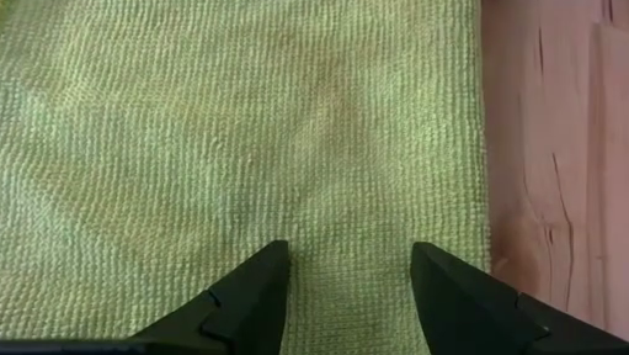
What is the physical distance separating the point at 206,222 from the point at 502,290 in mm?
74

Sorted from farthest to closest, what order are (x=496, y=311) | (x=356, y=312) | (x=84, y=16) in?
(x=84, y=16) > (x=356, y=312) > (x=496, y=311)

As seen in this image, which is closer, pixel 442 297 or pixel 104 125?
pixel 442 297

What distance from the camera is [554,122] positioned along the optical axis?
12.6 cm

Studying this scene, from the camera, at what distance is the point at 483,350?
0.225ft

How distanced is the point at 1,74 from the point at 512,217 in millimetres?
158

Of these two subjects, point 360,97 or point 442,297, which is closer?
point 442,297

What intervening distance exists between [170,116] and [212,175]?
0.88 inches

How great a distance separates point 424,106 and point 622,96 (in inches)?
2.80

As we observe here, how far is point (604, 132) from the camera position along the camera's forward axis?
12.5cm

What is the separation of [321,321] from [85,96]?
0.094 m

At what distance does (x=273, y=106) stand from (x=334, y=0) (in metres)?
0.042

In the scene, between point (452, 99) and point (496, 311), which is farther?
point (452, 99)

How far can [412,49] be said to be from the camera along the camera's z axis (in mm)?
122

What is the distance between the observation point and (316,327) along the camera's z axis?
0.101m

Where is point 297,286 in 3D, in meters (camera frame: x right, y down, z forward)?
(-0.004, 0.029, 0.104)

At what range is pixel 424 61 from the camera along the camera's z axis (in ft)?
0.396

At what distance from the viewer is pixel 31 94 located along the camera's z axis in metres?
0.119

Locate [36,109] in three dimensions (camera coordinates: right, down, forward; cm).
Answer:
(-8.1, -2.0, 11.7)

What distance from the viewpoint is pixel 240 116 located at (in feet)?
0.383

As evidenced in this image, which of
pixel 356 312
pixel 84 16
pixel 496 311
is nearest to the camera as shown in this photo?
pixel 496 311

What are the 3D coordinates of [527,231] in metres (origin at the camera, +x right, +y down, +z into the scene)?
(0.062, 0.016, 0.114)

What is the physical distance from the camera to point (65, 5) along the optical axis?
0.130m
